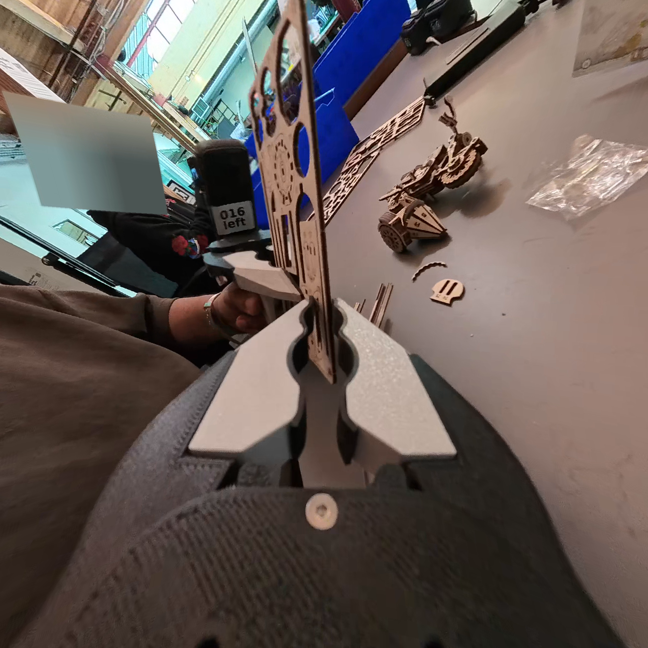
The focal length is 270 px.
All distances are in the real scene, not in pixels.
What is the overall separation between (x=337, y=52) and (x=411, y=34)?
0.188 metres

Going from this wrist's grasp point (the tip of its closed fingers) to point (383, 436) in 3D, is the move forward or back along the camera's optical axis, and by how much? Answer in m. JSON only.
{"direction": "back", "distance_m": 0.085}

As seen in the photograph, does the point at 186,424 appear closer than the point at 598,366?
Yes

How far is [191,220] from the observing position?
123.7 centimetres

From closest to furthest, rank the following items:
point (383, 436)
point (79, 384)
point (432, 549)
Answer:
point (432, 549), point (383, 436), point (79, 384)

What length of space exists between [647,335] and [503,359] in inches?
2.45

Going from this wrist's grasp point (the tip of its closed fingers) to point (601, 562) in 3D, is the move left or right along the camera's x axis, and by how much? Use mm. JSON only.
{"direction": "right", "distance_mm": 111}

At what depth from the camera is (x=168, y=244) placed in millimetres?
1116

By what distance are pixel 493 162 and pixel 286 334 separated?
29.6 cm

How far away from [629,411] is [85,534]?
0.652 ft

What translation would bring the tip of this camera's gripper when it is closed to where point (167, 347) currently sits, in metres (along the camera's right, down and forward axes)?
(-0.241, 0.050, 0.266)

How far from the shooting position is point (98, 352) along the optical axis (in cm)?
30.2

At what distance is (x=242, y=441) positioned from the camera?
2.59 inches

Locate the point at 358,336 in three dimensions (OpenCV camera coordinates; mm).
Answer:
(13, 5, 102)

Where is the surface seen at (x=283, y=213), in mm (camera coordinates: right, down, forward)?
(-25, -67, 164)

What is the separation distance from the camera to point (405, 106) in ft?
1.662

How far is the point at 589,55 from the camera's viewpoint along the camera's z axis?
215 mm

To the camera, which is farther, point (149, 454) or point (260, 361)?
point (260, 361)

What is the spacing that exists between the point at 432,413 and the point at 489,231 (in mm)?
218

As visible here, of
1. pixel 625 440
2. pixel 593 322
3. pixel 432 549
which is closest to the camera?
pixel 432 549

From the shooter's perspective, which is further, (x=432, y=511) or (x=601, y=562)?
(x=601, y=562)

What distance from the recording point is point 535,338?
16.6cm

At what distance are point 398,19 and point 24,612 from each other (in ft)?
3.676

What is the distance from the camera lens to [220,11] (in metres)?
4.468

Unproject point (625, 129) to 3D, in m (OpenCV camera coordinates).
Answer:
(0.215, -0.139, 0.194)

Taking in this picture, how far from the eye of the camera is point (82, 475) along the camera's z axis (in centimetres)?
20.6

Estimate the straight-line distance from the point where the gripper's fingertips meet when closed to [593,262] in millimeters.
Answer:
166
